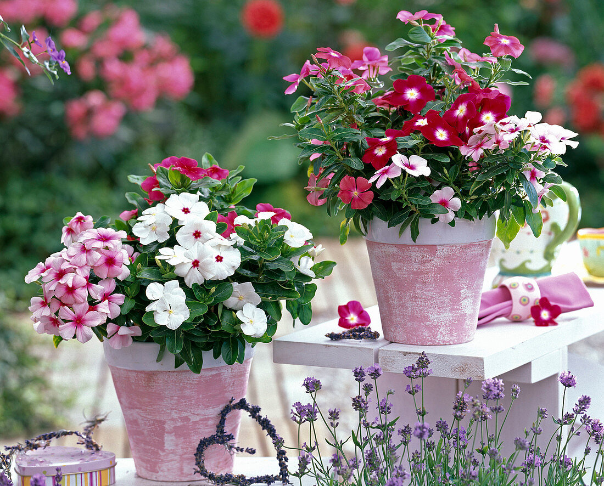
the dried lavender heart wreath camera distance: 116.4 centimeters
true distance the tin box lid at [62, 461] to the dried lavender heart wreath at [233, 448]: 17.8 centimeters
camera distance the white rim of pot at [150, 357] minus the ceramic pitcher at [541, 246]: -22.3 centimeters
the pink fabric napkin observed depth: 125.7 centimeters
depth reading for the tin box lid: 115.7 centimeters
